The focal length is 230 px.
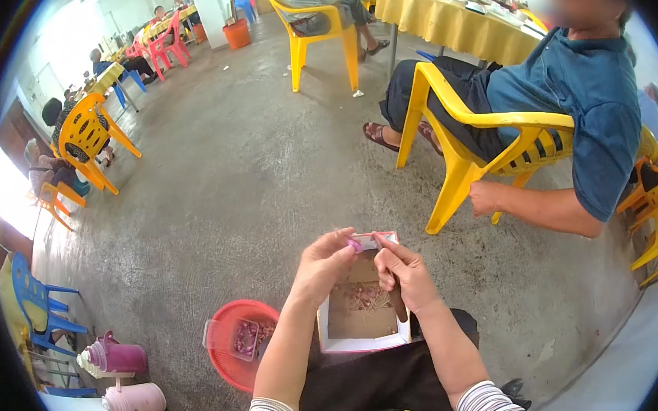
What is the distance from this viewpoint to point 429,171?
1.04m

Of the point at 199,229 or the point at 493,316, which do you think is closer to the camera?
the point at 493,316

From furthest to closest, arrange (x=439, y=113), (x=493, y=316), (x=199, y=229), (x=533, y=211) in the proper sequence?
(x=199, y=229)
(x=493, y=316)
(x=439, y=113)
(x=533, y=211)

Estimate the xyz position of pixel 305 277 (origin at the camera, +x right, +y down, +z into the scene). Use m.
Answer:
(-0.037, 0.108, 0.338)

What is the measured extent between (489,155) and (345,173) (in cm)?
66.7

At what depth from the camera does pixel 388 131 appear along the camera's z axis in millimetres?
1080

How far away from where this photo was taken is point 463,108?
0.43 meters

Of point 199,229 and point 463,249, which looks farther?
point 199,229

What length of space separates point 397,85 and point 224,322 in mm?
1082

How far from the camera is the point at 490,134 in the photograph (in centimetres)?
48.5

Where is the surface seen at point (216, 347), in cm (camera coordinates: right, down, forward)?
(-42.9, 51.9, 67.1)

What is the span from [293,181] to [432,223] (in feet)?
2.13

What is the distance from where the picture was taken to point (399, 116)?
32.41 inches

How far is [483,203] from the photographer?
45.2 centimetres

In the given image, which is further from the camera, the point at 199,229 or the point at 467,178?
the point at 199,229

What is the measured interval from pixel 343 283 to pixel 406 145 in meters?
0.61

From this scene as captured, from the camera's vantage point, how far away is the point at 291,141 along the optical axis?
121.4 cm

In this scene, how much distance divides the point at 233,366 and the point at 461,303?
0.93 meters

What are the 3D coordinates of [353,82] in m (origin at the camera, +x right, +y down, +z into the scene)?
(0.149, -0.793, 1.334)

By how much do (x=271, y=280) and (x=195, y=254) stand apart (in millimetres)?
414

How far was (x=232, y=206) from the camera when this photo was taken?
106.4 centimetres

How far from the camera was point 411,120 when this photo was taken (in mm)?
782

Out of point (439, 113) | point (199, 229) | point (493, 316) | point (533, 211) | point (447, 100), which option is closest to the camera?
point (533, 211)
